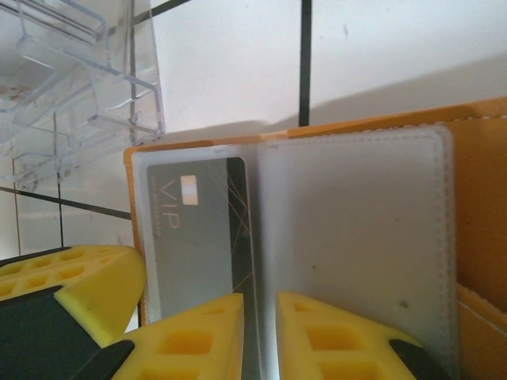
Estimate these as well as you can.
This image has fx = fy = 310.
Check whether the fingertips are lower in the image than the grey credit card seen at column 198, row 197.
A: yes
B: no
A: yes
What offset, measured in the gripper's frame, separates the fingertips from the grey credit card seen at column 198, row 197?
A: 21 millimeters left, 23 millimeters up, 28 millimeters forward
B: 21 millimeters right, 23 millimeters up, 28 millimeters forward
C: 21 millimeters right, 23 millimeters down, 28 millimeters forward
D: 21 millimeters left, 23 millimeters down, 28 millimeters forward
A: 21 millimeters left, 23 millimeters up, 28 millimeters forward
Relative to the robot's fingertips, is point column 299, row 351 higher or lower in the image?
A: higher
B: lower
B: lower
